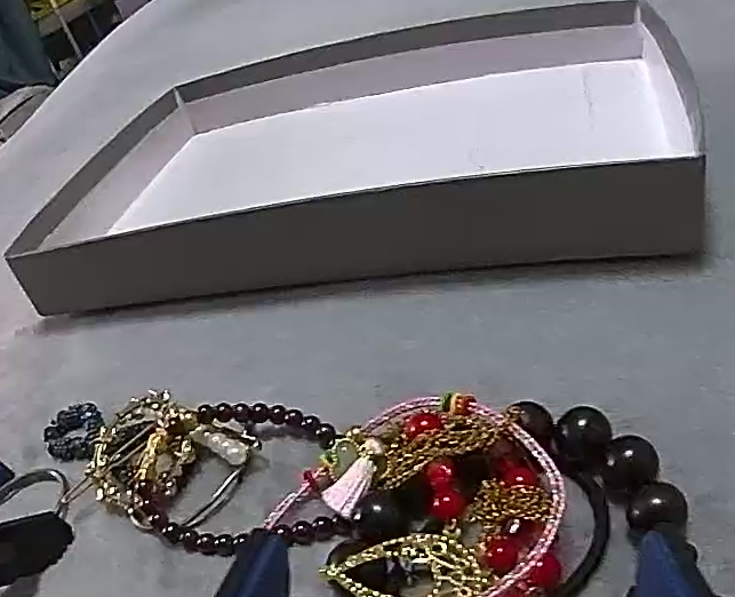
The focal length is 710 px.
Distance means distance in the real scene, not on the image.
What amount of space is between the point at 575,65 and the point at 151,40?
525 millimetres

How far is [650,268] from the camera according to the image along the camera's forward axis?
221 mm

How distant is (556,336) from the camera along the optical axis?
0.683ft

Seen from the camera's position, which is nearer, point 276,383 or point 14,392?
point 276,383

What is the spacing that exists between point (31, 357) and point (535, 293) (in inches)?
8.73

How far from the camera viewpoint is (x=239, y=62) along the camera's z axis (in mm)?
578

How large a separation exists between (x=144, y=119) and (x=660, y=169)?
310 millimetres

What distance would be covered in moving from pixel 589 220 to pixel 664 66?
0.426 ft

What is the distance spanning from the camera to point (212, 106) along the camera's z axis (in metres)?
0.44

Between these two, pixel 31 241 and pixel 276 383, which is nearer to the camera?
pixel 276 383

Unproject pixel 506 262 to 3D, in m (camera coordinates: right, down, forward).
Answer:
(0.048, -0.013, 0.240)

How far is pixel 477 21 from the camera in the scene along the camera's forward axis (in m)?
0.37

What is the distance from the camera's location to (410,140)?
1.132 feet

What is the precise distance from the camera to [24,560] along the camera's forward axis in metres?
0.18

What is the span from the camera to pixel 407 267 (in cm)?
25.0

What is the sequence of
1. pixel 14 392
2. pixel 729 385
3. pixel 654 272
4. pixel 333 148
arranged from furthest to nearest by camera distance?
pixel 333 148 → pixel 14 392 → pixel 654 272 → pixel 729 385

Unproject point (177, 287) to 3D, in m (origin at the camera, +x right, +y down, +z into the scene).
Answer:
(-0.078, -0.005, 0.281)

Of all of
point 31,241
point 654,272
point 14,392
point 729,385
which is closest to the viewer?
point 729,385

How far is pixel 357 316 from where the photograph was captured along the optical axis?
24.5cm

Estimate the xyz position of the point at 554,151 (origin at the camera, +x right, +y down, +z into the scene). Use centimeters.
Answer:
(8.1, -6.6, 29.7)

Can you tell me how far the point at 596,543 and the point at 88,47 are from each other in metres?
2.42

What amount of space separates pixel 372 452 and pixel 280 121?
28.9cm

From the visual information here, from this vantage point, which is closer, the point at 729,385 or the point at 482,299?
the point at 729,385
